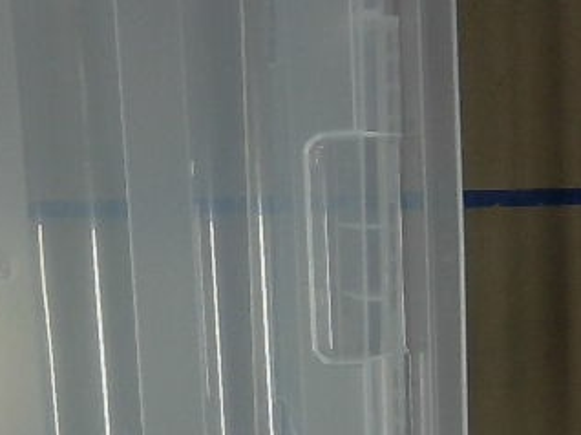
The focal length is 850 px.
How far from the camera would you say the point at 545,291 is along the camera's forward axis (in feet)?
1.67

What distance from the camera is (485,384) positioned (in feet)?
1.67

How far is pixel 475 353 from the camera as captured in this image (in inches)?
19.95

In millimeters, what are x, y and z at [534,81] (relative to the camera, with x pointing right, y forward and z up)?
(136, 501, 76)

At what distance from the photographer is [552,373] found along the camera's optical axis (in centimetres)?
51.2

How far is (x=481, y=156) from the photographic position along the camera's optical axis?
500 mm

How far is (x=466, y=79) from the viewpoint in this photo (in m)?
0.50

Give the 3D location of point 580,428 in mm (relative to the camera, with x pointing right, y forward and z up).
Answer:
(169, 516, -125)

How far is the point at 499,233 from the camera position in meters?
0.50

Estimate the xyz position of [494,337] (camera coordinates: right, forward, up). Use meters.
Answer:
(0.117, 0.507, -0.070)

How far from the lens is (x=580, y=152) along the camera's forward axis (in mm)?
506

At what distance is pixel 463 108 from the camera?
0.50 meters
